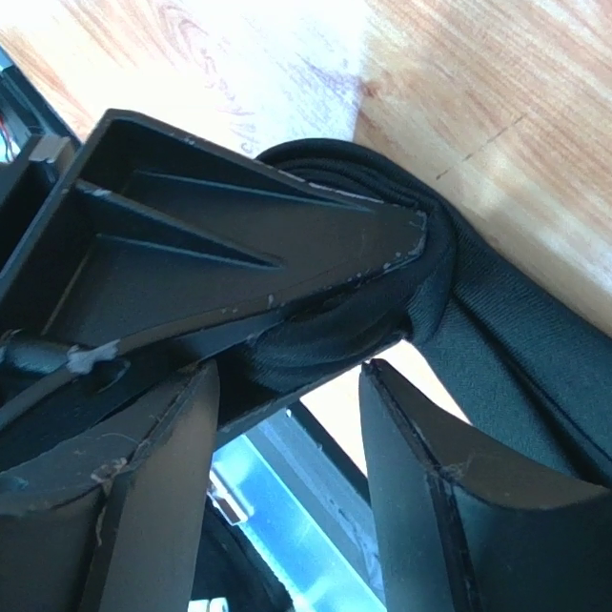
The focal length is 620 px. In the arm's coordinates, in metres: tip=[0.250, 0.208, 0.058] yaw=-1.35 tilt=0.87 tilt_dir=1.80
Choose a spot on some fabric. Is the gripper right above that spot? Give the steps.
Fabric: at (357, 319)
Where the gripper would land: (420, 267)
Error right in the picture ~ 0.008 m (measured in the arm's xy plane; from this camera angle, the point appears left of the landing spot)
Error up in the picture ~ 0.012 m (measured in the arm's xy plane; from this camera angle, the point appears below the landing spot)
Picture right, in the arm's axes = (cos(yaw), sin(yaw)) = (cos(-1.35), sin(-1.35)) = (0.219, -0.976)
Picture up, in the arm's axes = (-sin(yaw), cos(yaw)) = (0.976, 0.219)
Move = error right * picture right + error up * picture up = 0.008 * (0.219, -0.976) + 0.012 * (0.976, 0.219) = (0.013, -0.005) m
New position = tip + move = (0.250, 0.208) + (0.013, -0.005) = (0.263, 0.203) m
Distance to move = sqrt(0.013**2 + (-0.005)**2) = 0.014 m
Lined up (within 0.02 m)? 0.014 < 0.02, so yes
